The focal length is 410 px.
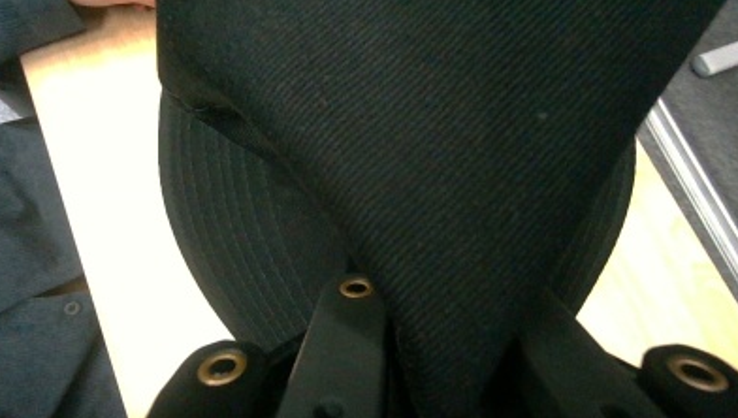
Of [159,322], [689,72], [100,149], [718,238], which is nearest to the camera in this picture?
[159,322]

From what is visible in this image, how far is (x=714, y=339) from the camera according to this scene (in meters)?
0.418

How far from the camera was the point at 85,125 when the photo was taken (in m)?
0.424

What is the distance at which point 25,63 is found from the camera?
434 millimetres

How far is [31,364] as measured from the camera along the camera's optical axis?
36.8cm

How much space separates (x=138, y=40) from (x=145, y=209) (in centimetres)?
19.2

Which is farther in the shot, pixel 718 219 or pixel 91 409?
pixel 718 219

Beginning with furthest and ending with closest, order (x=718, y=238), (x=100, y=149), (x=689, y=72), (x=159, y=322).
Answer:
(x=689, y=72) > (x=718, y=238) > (x=100, y=149) > (x=159, y=322)

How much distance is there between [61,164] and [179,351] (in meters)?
0.226

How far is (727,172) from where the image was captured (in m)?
1.136

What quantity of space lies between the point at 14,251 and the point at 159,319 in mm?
146

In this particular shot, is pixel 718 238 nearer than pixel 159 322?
No

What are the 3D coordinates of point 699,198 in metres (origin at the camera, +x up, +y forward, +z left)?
(0.028, 1.110, -0.909)

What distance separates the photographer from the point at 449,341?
6.5 centimetres

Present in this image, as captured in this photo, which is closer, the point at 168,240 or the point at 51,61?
the point at 168,240

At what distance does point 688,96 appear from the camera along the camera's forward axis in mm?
1182

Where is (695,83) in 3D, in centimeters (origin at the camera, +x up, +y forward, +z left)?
(37.0, 119.2, -96.6)

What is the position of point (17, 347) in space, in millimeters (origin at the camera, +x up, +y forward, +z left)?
(-124, 364, 314)

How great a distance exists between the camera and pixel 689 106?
1.175m

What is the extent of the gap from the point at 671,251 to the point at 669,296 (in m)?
0.049

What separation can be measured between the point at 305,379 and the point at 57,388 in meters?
0.451

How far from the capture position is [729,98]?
118.6 cm

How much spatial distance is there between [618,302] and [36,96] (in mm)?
645
